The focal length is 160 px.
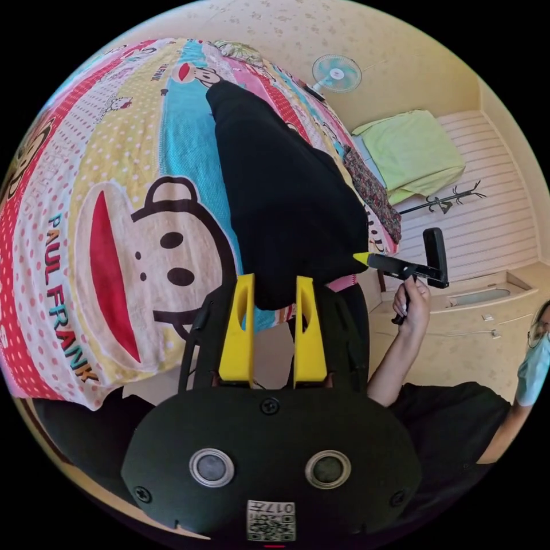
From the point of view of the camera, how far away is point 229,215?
6.85 inches

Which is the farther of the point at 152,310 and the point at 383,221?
the point at 383,221

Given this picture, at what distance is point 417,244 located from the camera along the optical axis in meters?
1.598

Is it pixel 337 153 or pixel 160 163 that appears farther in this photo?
pixel 337 153

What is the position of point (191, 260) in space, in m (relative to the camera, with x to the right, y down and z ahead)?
(-0.080, -0.018, 0.138)

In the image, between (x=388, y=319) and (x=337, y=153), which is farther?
(x=388, y=319)

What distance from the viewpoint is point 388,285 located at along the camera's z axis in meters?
2.079

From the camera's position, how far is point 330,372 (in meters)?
0.062

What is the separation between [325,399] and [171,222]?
0.177 m

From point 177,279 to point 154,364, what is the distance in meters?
0.086

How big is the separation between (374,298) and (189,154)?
2350 mm

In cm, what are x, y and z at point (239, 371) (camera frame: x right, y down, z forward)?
(-1.6, 3.9, 6.2)

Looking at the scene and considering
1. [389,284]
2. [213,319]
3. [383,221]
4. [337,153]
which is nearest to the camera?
[213,319]

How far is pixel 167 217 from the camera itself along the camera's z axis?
0.423ft

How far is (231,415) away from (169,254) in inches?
5.41

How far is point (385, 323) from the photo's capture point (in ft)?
3.853

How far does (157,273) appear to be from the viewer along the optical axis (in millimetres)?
119

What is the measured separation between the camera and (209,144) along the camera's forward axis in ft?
0.566

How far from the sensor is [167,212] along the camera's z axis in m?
0.129

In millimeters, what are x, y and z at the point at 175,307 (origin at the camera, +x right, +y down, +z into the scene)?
(-90, 24, 125)

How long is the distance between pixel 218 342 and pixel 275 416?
4.4 centimetres

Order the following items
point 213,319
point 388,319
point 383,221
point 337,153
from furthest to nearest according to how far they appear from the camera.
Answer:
point 388,319
point 383,221
point 337,153
point 213,319

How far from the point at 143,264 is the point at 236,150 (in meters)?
0.184
